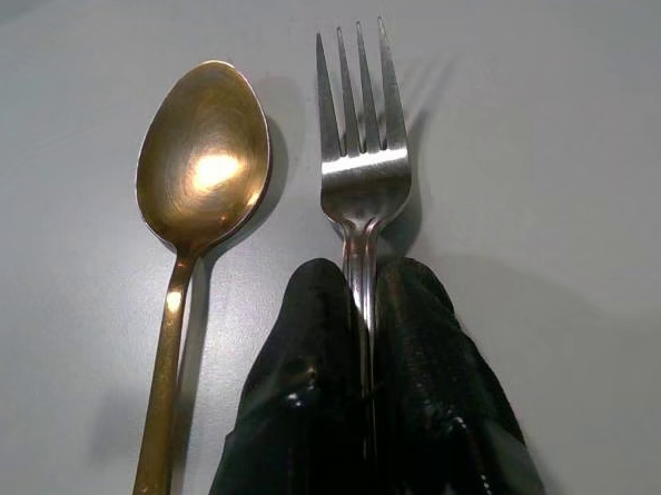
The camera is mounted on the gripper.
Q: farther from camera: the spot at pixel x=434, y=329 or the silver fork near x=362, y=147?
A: the silver fork near x=362, y=147
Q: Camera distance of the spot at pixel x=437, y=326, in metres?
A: roughly 0.072m
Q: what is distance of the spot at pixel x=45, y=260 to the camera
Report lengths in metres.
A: roughly 0.135m
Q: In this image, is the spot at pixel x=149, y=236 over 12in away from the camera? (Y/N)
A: N
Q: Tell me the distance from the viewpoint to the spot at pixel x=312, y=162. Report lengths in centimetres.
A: roughly 12.7cm
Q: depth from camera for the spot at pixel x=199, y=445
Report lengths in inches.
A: roughly 3.9in
